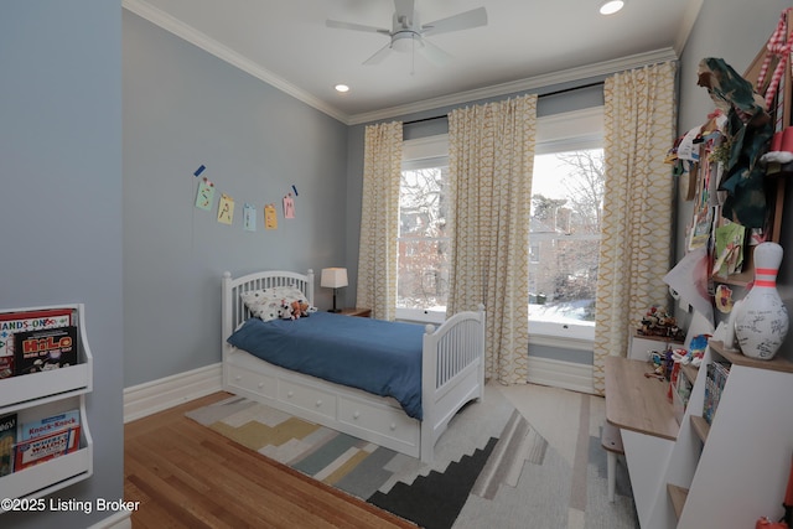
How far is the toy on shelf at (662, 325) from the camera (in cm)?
236.3
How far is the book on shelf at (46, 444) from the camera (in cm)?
122.1
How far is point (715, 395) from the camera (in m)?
1.182
